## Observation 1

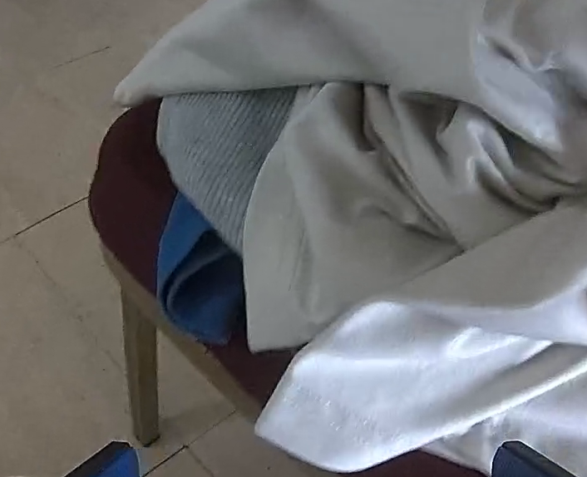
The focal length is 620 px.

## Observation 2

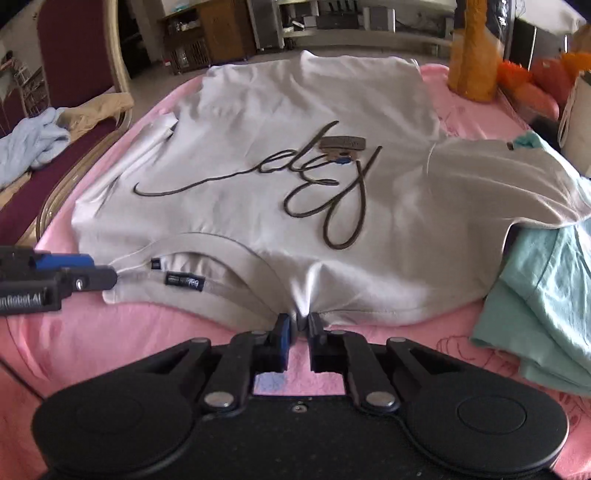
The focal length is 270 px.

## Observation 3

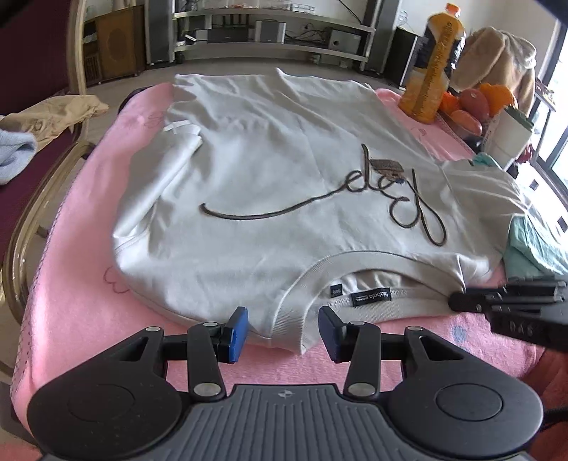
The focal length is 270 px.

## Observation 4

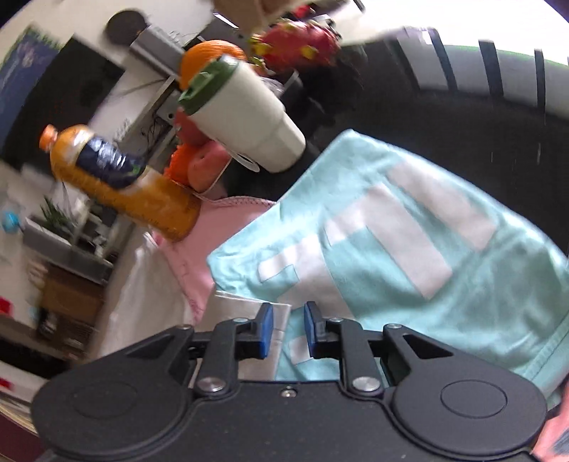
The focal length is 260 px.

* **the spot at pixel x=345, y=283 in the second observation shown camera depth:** 162 mm
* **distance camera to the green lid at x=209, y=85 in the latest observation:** 219 mm
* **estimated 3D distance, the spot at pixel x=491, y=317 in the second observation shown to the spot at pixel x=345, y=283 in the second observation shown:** 97 mm
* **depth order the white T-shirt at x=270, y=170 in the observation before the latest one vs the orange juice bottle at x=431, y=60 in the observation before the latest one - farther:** the orange juice bottle
